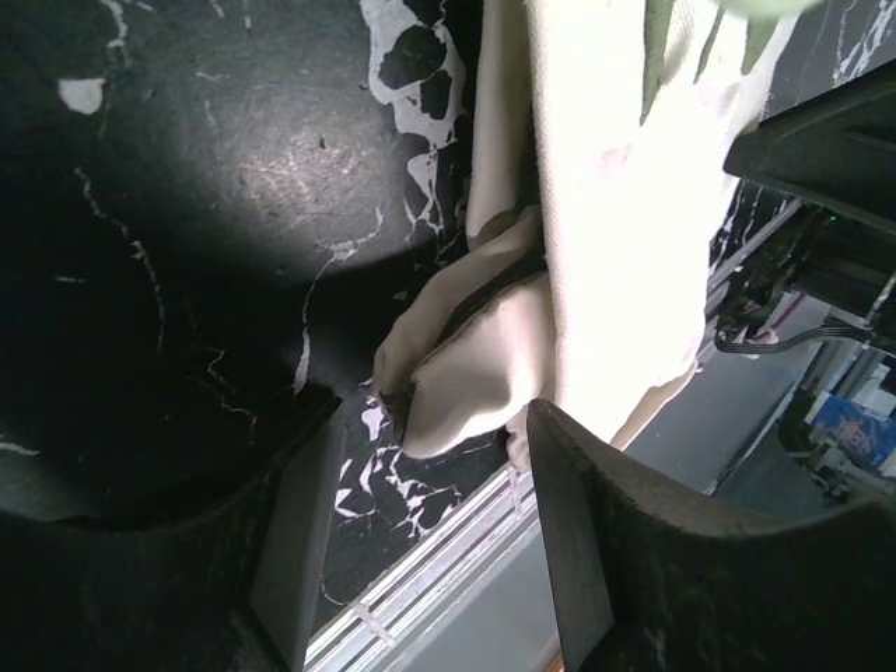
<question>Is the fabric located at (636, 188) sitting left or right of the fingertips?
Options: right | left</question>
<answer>right</answer>
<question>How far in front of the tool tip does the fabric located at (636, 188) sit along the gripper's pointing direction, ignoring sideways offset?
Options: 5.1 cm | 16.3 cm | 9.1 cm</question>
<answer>5.1 cm</answer>
